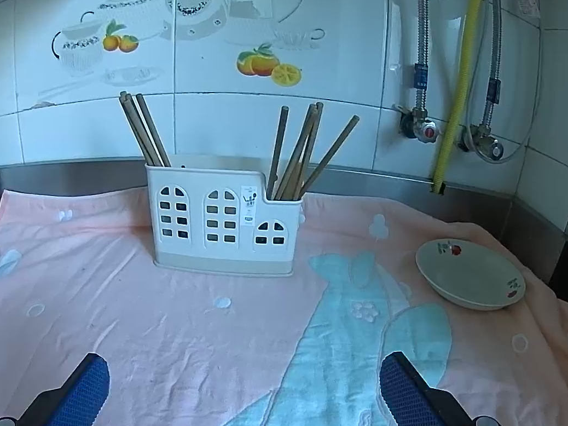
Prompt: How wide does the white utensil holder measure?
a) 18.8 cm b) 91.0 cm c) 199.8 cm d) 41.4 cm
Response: a)

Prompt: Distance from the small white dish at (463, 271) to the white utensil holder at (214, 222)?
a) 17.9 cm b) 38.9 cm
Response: b)

